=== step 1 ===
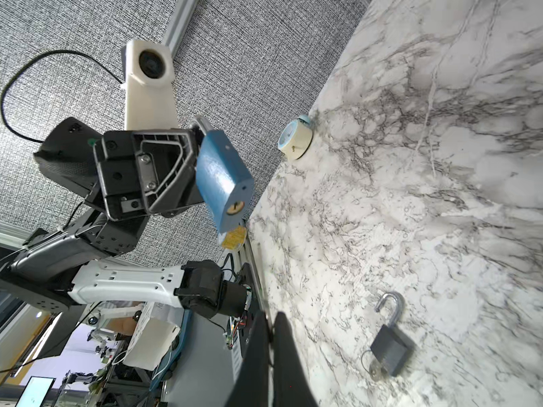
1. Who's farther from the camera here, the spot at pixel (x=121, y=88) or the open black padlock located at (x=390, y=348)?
The spot at pixel (x=121, y=88), by depth.
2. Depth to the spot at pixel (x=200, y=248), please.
The camera is 31.3 inches from the spot at pixel (x=200, y=248).
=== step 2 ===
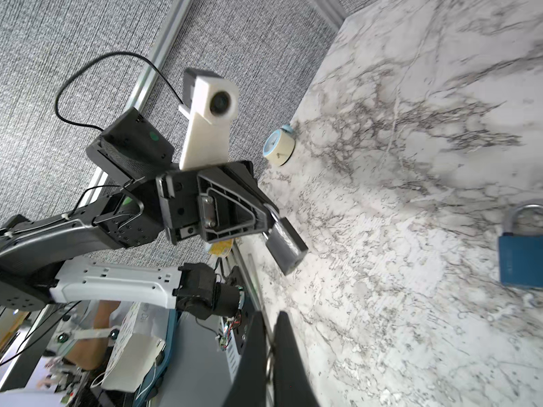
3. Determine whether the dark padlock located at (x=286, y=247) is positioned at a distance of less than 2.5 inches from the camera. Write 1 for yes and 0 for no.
0
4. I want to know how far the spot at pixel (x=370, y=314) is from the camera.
Depth: 11.1 inches.
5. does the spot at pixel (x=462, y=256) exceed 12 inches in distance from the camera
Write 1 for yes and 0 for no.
0
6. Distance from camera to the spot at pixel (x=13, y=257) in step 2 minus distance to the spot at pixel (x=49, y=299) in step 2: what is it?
-2.3 inches.
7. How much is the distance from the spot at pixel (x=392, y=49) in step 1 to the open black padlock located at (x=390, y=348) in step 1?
18.3 inches
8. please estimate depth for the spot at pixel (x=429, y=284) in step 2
Maybe 9.5 inches.
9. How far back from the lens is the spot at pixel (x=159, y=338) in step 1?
It's about 32.4 inches away.
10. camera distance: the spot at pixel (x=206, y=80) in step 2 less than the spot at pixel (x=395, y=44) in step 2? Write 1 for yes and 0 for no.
1
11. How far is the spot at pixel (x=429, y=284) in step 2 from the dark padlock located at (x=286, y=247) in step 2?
That's roughly 7.3 inches.
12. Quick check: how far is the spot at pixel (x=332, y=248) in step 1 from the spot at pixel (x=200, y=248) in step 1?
I get 22.2 inches.
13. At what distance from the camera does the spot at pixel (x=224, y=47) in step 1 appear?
It's about 23.7 inches away.
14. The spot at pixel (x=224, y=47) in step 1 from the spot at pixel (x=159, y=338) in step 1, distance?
My estimate is 35.7 inches.
